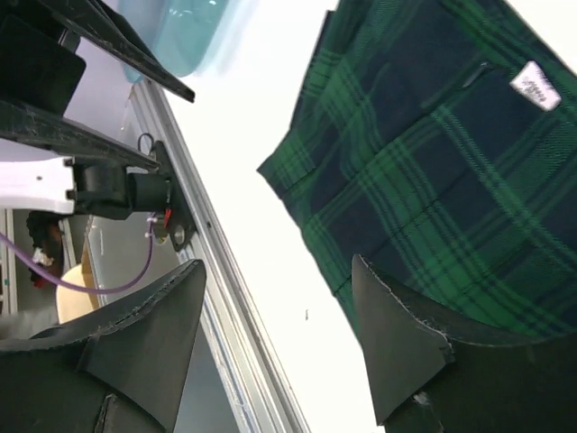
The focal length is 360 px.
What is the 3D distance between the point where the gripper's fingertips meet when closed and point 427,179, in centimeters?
10.8

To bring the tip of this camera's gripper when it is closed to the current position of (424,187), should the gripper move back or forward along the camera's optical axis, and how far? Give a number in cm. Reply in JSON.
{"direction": "forward", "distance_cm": 5.5}

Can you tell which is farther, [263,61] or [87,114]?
[87,114]

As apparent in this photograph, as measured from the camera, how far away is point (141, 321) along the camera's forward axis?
0.283ft

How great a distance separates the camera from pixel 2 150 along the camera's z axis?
1.409 ft

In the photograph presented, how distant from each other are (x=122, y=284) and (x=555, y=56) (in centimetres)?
83.6

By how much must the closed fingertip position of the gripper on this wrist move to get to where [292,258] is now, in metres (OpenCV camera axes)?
(0.007, 0.021, 0.215)

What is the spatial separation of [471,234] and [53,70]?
0.251m

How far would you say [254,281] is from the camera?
41.6 cm

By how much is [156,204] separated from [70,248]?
1.881m

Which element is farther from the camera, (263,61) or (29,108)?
(263,61)

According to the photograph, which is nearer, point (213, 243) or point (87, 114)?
point (213, 243)

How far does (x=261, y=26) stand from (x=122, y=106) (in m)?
0.477

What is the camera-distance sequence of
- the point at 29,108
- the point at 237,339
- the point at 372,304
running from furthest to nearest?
the point at 237,339, the point at 29,108, the point at 372,304

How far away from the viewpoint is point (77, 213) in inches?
18.91

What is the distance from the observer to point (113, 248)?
2.785ft

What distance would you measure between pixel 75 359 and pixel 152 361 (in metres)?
0.035

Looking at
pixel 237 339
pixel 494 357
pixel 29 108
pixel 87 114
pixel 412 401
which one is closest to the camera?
pixel 494 357

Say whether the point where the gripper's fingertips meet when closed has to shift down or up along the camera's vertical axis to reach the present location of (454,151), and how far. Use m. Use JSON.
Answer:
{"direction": "up", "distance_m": 0.056}

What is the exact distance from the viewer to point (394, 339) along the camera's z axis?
90mm

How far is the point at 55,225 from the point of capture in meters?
2.163

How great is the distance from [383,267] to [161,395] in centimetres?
15.8

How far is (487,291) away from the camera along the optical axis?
176mm

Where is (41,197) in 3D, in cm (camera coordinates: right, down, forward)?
(-31.5, -2.8, 44.8)

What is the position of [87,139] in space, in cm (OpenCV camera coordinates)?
(-10.6, -4.2, 18.5)

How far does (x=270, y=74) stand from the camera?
1.262 ft

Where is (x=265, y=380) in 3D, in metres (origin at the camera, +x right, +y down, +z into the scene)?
(-0.028, 0.185, 0.408)
